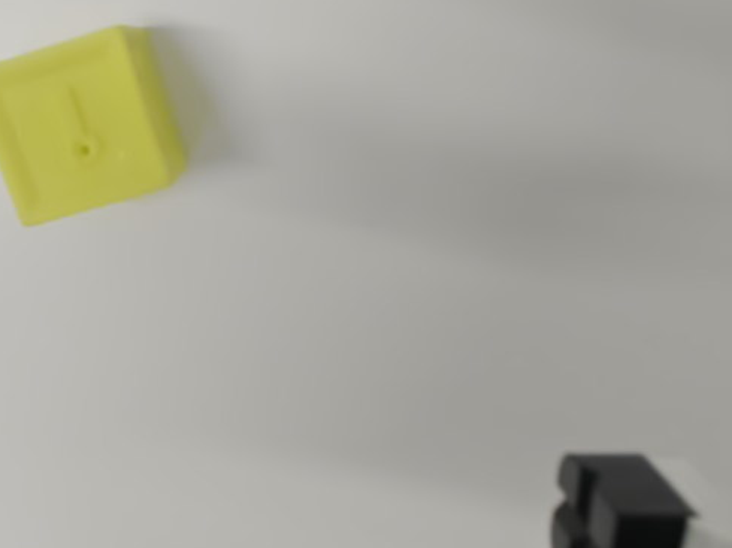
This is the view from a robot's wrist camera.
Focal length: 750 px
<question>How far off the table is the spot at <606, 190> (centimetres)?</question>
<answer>Roughly 0.0 centimetres</answer>
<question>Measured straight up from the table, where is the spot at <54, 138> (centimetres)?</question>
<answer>Roughly 4.9 centimetres</answer>
